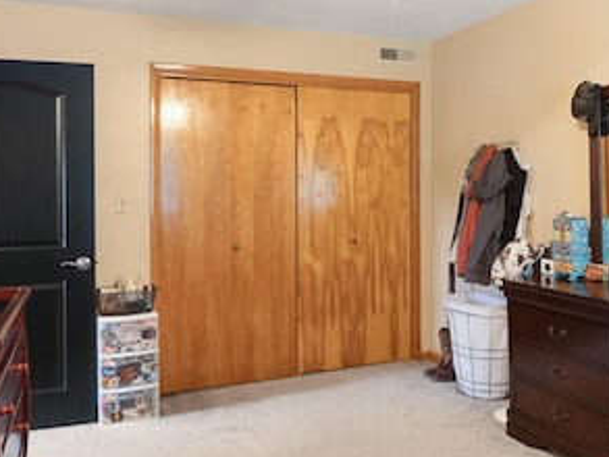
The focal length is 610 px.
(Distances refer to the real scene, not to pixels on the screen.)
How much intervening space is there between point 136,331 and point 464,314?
6.21 ft

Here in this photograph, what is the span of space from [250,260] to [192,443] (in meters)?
1.29

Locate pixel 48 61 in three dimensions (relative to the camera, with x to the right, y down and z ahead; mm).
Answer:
(-1443, -961, 3577)

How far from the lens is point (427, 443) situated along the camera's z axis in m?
3.02

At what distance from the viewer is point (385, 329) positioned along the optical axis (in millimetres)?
4456

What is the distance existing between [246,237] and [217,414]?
1132 mm

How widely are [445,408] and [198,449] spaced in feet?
4.57

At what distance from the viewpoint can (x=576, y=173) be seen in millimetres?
3128

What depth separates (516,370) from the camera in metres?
3.02

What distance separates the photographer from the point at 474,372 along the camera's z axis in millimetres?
3584

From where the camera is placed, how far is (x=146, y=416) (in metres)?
3.52

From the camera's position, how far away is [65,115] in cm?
346

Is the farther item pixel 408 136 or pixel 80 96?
pixel 408 136

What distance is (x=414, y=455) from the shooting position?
2.89m

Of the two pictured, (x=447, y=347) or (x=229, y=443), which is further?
(x=447, y=347)

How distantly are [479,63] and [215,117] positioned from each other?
5.79ft

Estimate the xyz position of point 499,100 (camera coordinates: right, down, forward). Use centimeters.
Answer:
(124, -80, 370)

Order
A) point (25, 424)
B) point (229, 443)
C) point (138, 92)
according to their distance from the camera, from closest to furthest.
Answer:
point (25, 424) → point (229, 443) → point (138, 92)

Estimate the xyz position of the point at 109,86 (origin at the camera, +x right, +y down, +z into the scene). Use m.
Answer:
(-1.16, -0.86, 3.75)

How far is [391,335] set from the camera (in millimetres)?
4477

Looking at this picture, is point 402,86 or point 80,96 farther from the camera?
point 402,86

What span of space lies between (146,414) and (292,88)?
87.9 inches

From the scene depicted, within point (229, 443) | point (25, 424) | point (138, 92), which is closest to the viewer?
point (25, 424)
